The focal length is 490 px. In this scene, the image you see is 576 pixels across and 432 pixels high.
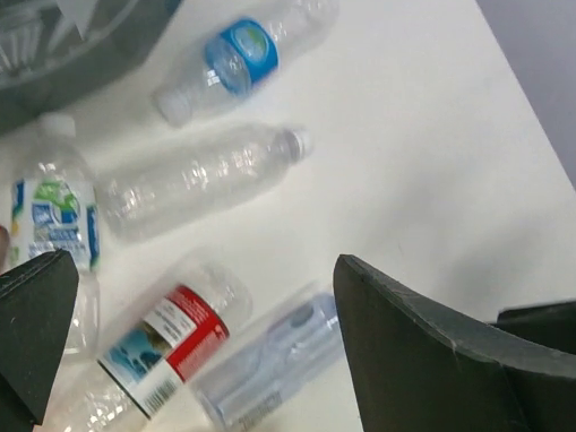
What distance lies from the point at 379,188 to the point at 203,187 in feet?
0.683

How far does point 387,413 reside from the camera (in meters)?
0.105

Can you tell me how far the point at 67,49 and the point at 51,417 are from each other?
25.9 cm

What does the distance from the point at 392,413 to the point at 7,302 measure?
0.083 meters

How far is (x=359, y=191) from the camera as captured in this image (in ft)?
1.809

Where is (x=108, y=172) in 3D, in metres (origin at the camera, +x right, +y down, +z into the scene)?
(-0.163, -0.040, 0.427)

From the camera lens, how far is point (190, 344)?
376mm

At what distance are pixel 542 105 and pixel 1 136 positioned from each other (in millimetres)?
700

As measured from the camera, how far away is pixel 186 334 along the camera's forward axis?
375 mm

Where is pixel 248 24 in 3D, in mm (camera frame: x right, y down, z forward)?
(-38, -181, 459)

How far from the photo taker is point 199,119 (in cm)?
47.9

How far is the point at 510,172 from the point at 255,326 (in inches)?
15.78

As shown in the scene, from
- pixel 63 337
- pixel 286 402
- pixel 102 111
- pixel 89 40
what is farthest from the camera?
pixel 286 402

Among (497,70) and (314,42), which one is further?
(497,70)

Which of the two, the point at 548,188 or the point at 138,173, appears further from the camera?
the point at 548,188

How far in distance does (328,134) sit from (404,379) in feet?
1.531

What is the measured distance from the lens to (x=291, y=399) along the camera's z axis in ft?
1.554

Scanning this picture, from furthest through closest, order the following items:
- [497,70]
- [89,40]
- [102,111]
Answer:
[497,70]
[102,111]
[89,40]

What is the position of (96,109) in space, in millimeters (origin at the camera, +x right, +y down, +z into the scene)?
(-177, -99, 432)

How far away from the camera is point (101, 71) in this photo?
0.384 meters

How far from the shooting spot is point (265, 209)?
495 millimetres

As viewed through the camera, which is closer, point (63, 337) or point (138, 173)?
point (63, 337)

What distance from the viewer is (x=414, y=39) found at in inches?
24.84
